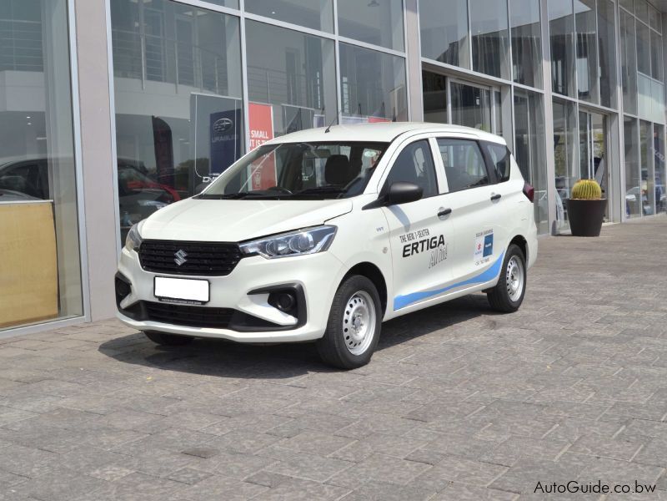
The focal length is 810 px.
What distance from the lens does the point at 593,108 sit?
848 inches

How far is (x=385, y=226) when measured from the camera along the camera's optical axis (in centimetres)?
581

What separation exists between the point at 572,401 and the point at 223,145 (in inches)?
221

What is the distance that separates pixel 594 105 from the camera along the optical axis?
2134 cm

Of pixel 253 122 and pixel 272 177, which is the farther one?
pixel 253 122

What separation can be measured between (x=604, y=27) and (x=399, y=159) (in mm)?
18436

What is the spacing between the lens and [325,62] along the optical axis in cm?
1089

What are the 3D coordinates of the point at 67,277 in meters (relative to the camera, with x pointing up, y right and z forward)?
(-0.26, -2.50, 7.64)

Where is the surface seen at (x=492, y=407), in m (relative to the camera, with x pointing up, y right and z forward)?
(-0.88, 0.89, 4.56)

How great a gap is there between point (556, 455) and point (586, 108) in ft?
62.0

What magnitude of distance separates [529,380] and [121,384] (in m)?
2.62

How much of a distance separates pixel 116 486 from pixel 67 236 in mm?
4597

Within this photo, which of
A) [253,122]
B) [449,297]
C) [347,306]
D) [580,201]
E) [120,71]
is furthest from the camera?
[580,201]

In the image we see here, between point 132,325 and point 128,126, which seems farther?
point 128,126

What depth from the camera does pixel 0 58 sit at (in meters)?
7.14

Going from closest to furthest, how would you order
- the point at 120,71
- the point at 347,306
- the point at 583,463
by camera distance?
the point at 583,463
the point at 347,306
the point at 120,71

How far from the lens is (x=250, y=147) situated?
9.46 m

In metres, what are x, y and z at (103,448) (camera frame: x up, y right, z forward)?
(-0.97, -1.12, 3.97)

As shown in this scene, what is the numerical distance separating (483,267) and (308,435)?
3.45 metres

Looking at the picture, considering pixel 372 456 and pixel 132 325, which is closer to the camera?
pixel 372 456

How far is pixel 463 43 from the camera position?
573 inches

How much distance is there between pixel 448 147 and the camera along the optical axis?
6.98m

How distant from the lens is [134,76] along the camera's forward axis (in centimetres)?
815
